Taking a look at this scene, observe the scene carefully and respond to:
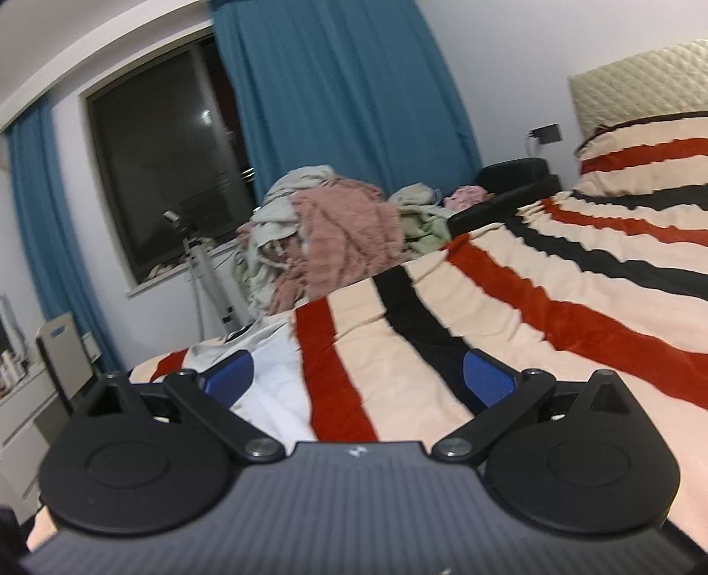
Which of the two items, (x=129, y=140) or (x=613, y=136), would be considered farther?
(x=129, y=140)

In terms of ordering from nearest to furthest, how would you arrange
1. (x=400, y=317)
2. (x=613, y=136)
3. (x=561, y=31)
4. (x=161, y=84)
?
(x=400, y=317) → (x=613, y=136) → (x=561, y=31) → (x=161, y=84)

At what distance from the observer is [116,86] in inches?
59.70

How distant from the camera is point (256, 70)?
1.61 meters

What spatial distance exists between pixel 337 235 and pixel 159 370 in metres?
0.85

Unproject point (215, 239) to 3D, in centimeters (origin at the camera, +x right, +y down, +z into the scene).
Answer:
(-87.9, -20.6, 186.9)

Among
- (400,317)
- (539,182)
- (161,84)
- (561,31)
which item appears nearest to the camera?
(400,317)

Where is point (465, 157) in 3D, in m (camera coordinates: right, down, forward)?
(0.709, -0.779, 2.026)

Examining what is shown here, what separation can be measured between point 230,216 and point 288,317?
4.609 ft

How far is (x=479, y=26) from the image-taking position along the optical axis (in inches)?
53.96

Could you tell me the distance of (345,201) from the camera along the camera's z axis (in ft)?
4.61

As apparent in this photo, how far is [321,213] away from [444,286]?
78.0 centimetres

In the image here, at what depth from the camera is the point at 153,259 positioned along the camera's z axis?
180.6 cm

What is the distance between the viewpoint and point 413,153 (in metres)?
1.93

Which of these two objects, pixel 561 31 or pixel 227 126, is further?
pixel 227 126

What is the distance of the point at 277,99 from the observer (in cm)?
168.5

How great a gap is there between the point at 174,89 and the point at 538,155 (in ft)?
7.48

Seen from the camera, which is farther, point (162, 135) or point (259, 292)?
point (162, 135)

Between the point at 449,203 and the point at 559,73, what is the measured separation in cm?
92.1

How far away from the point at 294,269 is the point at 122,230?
1.31 metres

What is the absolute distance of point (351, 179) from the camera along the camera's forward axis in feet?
6.12

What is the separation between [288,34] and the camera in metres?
1.62

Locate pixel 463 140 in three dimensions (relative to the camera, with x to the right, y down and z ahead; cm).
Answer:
(69.7, -89.1, 199.6)
